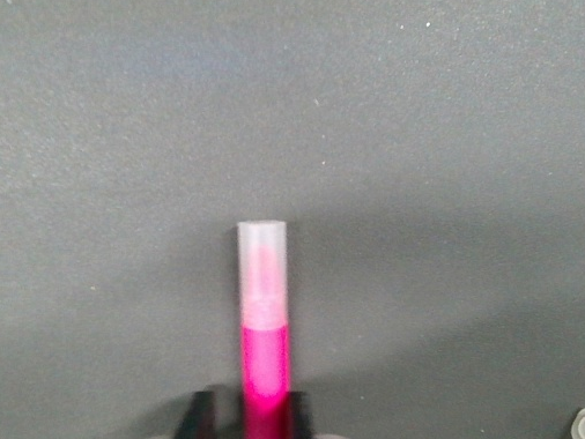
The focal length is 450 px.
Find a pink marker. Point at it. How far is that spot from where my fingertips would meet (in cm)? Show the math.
Where the fingertips would meet: pixel (251, 437), depth ≈ 16.4 cm
Pink marker: pixel (261, 239), depth ≈ 14.6 cm
Ahead = object depth - fingertip depth = 14.6 - 16.4 = -1.8 cm
Right of the fingertips ≈ 0.5 cm
Down from the fingertips ≈ -7.2 cm
Straight-line distance = √(ahead² + right² + down²) = √((-1.8)² + 0.5² + (-7.2)²) = 7.4 cm
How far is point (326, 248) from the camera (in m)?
0.159
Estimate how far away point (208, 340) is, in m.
0.161
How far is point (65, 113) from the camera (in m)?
0.145
